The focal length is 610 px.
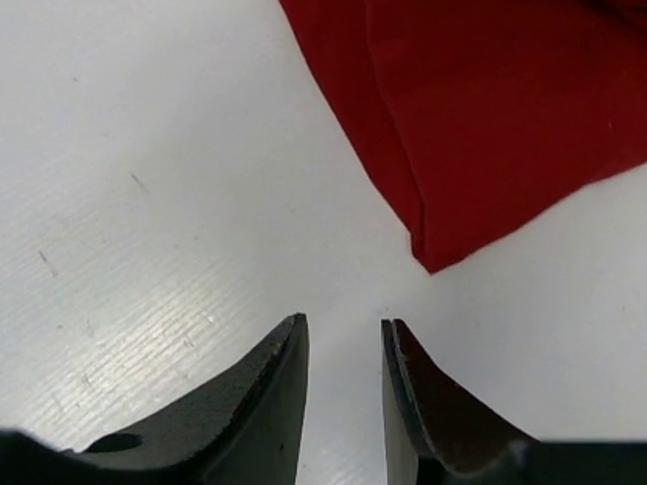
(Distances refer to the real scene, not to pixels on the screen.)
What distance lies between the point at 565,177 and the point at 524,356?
10.8 cm

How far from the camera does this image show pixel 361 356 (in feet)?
1.106

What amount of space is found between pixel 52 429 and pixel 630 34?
0.400 meters

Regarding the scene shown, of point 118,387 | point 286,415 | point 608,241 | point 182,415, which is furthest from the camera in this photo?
point 608,241

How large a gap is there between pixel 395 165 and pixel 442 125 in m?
0.036

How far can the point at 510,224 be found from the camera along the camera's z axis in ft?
1.137

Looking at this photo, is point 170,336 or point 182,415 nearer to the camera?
point 182,415

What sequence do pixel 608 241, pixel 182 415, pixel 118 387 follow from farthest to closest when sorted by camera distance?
pixel 608 241 → pixel 118 387 → pixel 182 415

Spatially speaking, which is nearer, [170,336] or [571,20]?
[170,336]

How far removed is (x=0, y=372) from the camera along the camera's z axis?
1.058 ft

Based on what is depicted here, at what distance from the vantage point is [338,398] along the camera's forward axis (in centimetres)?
33.3

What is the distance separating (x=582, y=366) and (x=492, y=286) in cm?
7.2

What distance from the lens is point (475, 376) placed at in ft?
1.116

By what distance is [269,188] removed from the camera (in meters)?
0.348

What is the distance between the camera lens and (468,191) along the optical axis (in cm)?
34.4

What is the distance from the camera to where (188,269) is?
338 millimetres

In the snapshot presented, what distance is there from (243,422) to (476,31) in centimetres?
32.6

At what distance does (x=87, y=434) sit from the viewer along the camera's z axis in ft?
1.052

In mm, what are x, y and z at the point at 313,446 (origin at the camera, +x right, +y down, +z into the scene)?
(-5, 111, 328)

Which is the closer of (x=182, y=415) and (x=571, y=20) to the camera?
(x=182, y=415)

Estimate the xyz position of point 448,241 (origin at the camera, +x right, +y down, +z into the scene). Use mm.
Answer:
(71, 0, 342)

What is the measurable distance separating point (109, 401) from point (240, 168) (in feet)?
0.470

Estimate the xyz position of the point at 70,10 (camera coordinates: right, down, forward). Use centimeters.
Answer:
(-14.2, -13.1, 35.6)
